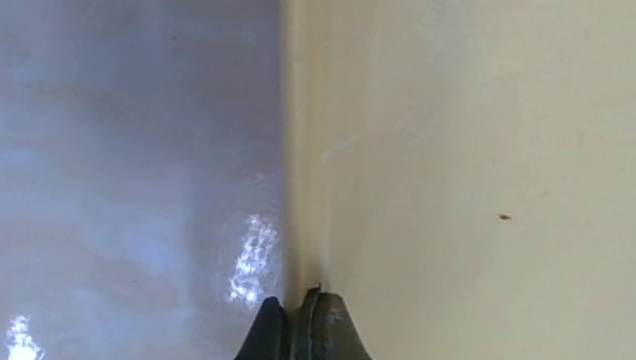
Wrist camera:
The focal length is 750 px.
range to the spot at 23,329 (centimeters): 20.0
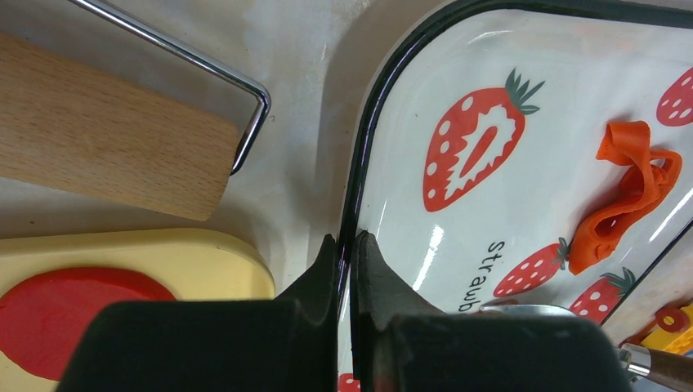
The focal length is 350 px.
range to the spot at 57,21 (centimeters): 8.3
